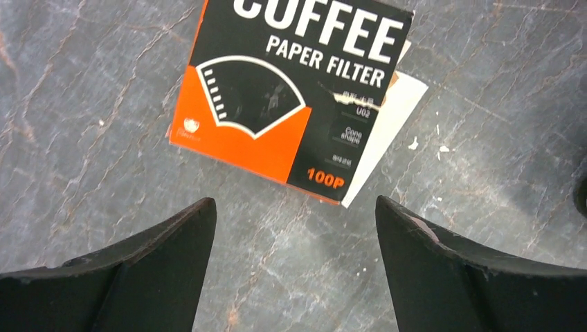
- the orange-and-black filter packet at pixel (x=294, y=58) forward separation from fingertips along the gripper's axis: 98 mm
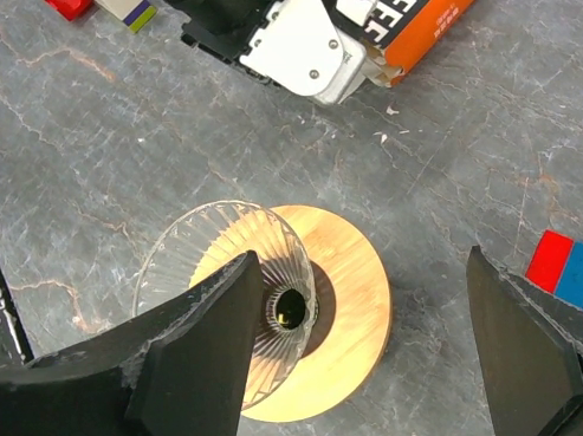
- the red-and-blue brick at pixel (x=568, y=261) forward separation from fingertips along the gripper's axis: 97 mm
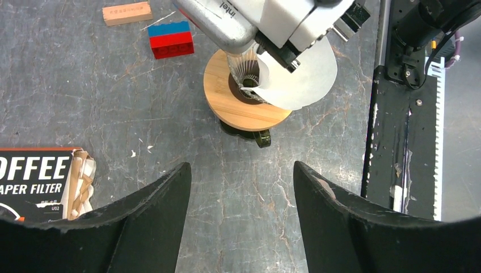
- the small wooden block at pixel (x=134, y=12) forward separation from fingertips along the gripper's axis: 331 mm
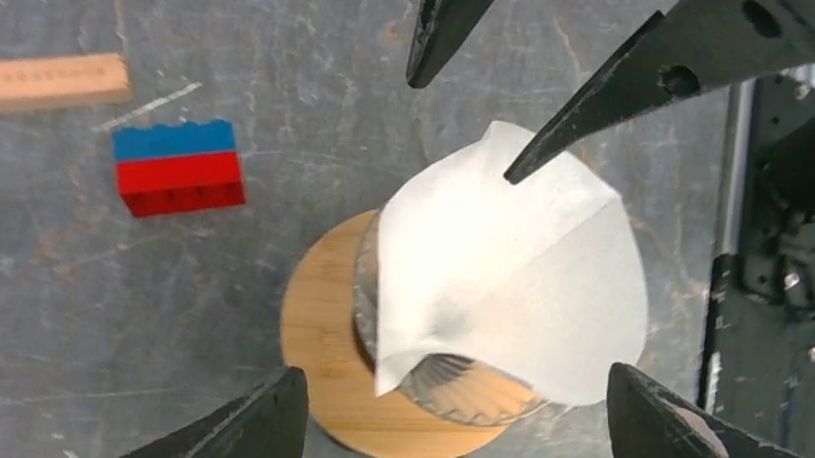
- the small wooden block at pixel (x=72, y=80) forward separation from fingertips along the gripper's axis: 247 mm
